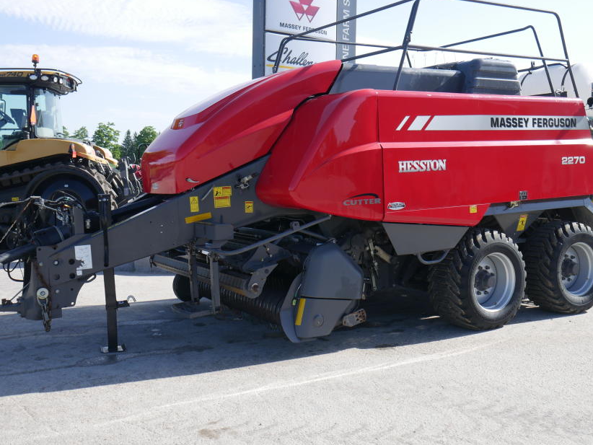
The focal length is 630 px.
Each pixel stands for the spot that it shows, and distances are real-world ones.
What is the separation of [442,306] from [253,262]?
177 cm

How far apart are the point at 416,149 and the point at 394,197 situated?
1.46ft

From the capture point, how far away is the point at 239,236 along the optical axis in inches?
219

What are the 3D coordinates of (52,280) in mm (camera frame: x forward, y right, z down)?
(4466, -1720, 411)

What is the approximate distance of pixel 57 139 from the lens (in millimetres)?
11582

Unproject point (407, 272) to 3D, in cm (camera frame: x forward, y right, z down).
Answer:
(564, 100, 45)

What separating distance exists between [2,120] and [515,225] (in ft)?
31.7

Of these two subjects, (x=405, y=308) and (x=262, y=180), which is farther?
(x=405, y=308)

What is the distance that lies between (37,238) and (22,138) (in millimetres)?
7915

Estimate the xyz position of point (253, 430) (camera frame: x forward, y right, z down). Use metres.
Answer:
(3.49, -0.24, 1.15)

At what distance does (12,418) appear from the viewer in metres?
3.68

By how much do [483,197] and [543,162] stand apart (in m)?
0.86

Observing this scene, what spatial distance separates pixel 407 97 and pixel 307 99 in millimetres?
812

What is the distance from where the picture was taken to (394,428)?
3492 mm

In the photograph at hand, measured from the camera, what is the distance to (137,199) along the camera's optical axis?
5.46 meters

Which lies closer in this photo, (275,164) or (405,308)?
(275,164)

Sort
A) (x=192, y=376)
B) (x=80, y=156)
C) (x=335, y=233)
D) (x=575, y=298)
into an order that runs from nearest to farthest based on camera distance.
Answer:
(x=192, y=376) → (x=335, y=233) → (x=575, y=298) → (x=80, y=156)

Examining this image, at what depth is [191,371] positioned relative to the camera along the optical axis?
453cm

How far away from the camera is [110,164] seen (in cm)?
1401

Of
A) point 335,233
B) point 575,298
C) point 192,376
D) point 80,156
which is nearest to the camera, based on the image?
point 192,376

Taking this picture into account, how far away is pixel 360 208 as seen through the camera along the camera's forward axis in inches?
191

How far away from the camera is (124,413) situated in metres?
3.74

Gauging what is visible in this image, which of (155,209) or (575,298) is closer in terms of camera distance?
(155,209)
